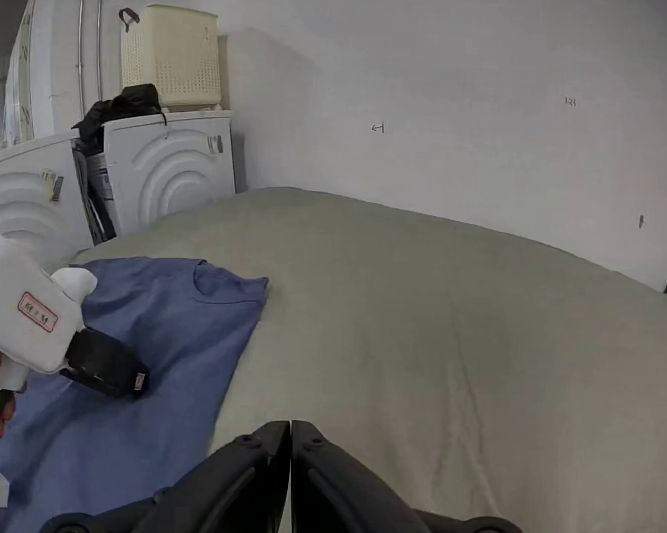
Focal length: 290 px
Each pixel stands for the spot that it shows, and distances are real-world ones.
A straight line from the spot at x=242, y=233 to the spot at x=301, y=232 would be 13.5 cm long.
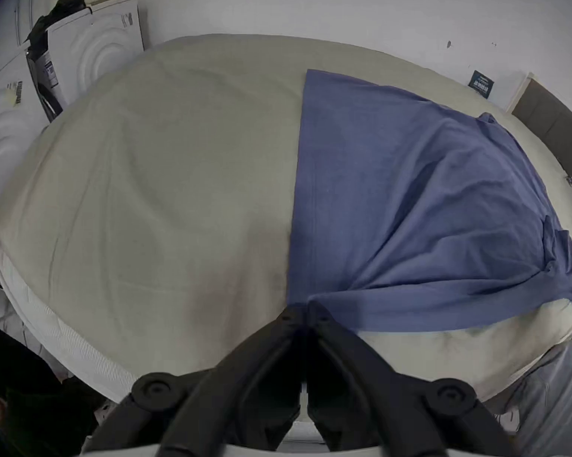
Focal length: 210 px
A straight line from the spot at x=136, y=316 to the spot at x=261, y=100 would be 31.9 cm long.
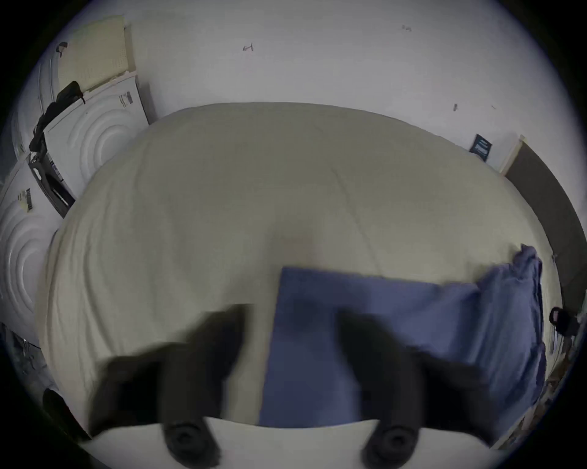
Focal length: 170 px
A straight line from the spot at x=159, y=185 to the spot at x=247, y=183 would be 17.3 cm long.
